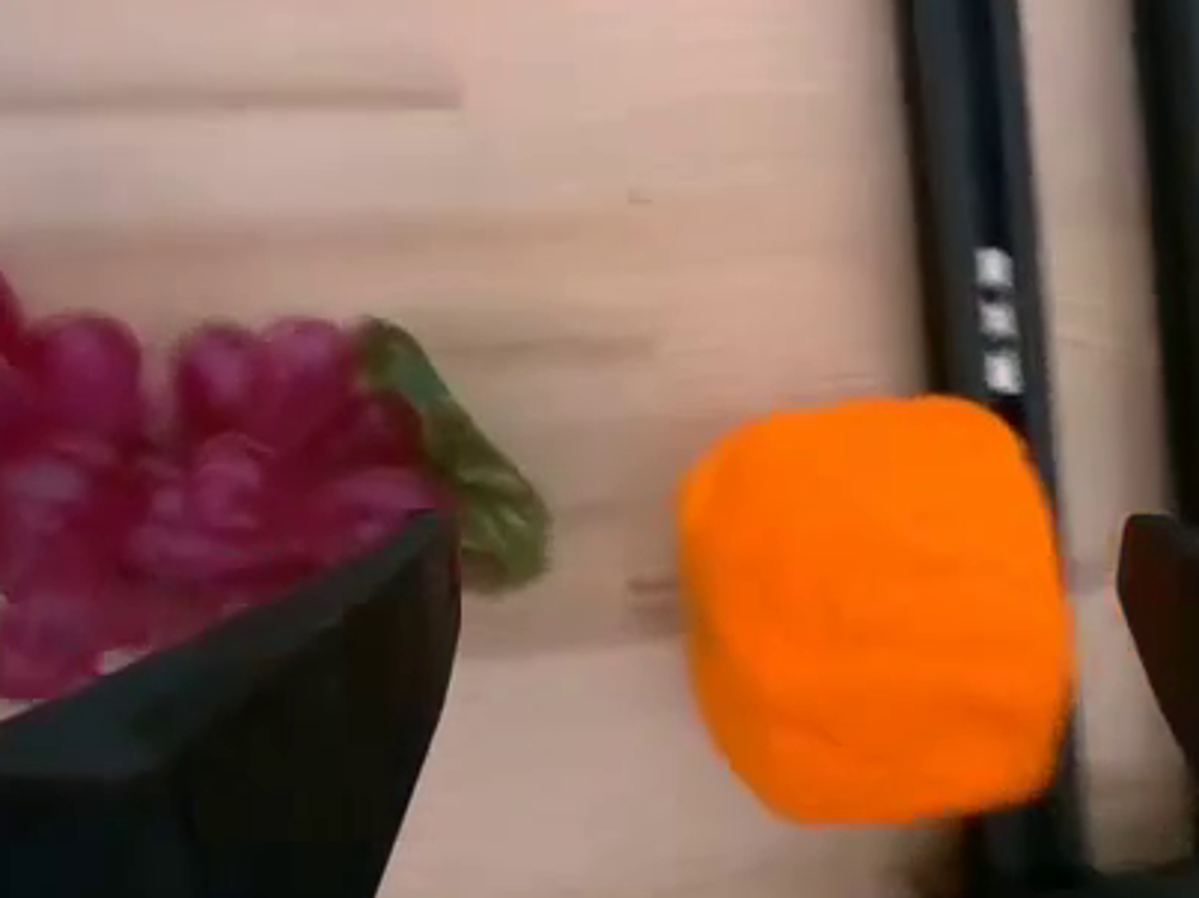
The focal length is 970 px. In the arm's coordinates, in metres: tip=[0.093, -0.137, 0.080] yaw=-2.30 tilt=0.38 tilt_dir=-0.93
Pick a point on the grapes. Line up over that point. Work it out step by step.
Grapes: at (43, 441)
Spot straight below the gripper: (745, 491)
Gap right in the picture ~ -0.116 m
Gap up in the picture ~ 0.008 m
Picture right, in the arm's axes = (cos(yaw), sin(yaw)) = (cos(-2.30), sin(-2.30)) = (-0.666, -0.746)
Picture up, in the arm's axes = (-sin(yaw), cos(yaw)) = (0.746, -0.666)
Move = gap right * picture right + gap up * picture up = -0.116 * (-0.666, -0.746) + 0.008 * (0.746, -0.666) = (0.083, 0.081) m
Target = tip + move = (0.093, -0.137) + (0.083, 0.081) = (0.176, -0.056) m
Distance to move = sqrt(0.083**2 + 0.081**2) = 0.116 m
Lined up before the move (within 0.02 m)? 0.116 >= 0.02, so no
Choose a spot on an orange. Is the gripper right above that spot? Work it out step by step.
Orange: at (873, 599)
Spot straight below the gripper: (745, 491)
Gap right in the picture ~ 0.022 m
Gap up in the picture ~ -0.018 m
Picture right, in the arm's axes = (cos(yaw), sin(yaw)) = (cos(-2.30), sin(-2.30)) = (-0.666, -0.746)
Picture up, in the arm's axes = (-sin(yaw), cos(yaw)) = (0.746, -0.666)
Move = gap right * picture right + gap up * picture up = 0.022 * (-0.666, -0.746) + (-0.018) * (0.746, -0.666) = (-0.028, -0.004) m
Target = tip + move = (0.093, -0.137) + (-0.028, -0.004) = (0.065, -0.141) m
Distance to move = sqrt((-0.028)**2 + (-0.004)**2) = 0.028 m
Lined up (within 0.02 m)? 0.028 >= 0.02, so no
